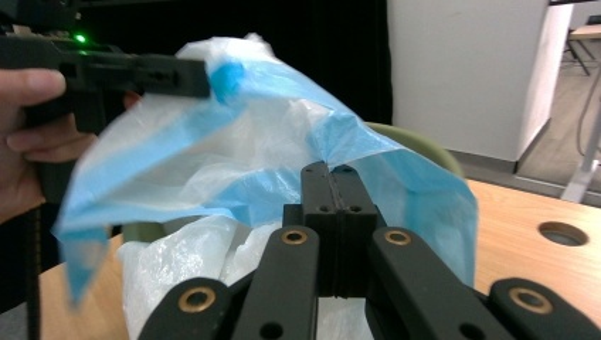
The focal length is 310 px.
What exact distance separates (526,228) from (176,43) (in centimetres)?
116.9

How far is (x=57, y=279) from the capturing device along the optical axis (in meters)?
0.452

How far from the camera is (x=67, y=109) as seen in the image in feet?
0.643

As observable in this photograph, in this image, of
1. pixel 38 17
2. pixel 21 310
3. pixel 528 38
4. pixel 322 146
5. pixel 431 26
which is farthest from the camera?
pixel 431 26

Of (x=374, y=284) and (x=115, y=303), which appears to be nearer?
(x=374, y=284)

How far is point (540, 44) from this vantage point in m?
1.392

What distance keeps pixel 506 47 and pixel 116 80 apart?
1.734 m

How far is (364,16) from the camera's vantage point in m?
1.420

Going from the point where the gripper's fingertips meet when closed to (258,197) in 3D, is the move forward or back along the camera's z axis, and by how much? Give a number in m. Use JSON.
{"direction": "forward", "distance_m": 0.026}

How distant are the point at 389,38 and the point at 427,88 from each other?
361 mm

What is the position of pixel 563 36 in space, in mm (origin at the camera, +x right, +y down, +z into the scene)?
(1440, -729, 1674)

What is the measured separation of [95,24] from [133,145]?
40.07 inches

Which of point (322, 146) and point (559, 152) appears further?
point (559, 152)

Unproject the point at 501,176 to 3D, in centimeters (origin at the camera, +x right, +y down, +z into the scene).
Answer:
(105.5, 3.7, 160.6)

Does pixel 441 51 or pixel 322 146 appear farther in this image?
pixel 441 51

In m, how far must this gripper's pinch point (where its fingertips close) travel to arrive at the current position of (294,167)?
0.028

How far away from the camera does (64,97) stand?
190 mm

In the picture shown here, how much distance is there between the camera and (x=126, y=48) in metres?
1.014

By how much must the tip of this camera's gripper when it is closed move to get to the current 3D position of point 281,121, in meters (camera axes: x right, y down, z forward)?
(-0.018, -0.030, 0.038)

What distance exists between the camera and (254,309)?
49 mm

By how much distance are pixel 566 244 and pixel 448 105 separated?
148.6 cm

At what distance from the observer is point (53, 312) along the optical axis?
1.299 feet

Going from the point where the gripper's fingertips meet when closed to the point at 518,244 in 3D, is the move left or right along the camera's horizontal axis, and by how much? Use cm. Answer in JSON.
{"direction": "right", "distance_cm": 26.5}

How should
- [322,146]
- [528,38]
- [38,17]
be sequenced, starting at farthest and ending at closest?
[528,38], [38,17], [322,146]

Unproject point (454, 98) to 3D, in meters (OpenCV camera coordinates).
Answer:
(0.840, -0.386, 1.669)

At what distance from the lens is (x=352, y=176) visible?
103 millimetres

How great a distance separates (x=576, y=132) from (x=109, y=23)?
2505 mm
